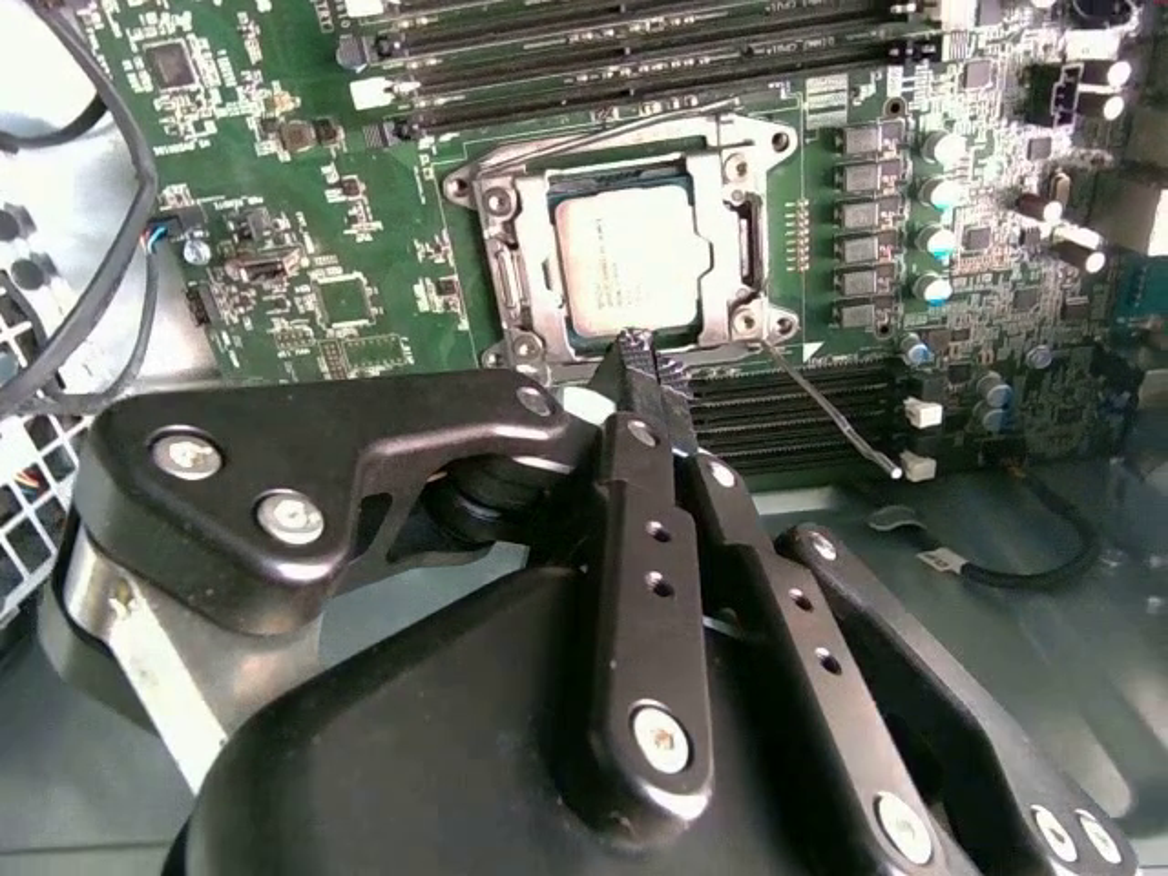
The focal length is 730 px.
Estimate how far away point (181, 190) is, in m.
0.219
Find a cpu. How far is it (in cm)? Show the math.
Pixel: (630, 272)
Edge pixels: (562, 268), (709, 252)
Size in pixels = √((709 - 562)² + (268 - 252)²) = 148 px
Physical size ≈ 4.4 cm
Distance from the camera = focal length × physical size / size in pixels = 730 × 4.4 / 148 = 21.7 cm
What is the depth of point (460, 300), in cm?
23.2
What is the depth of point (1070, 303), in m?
0.223
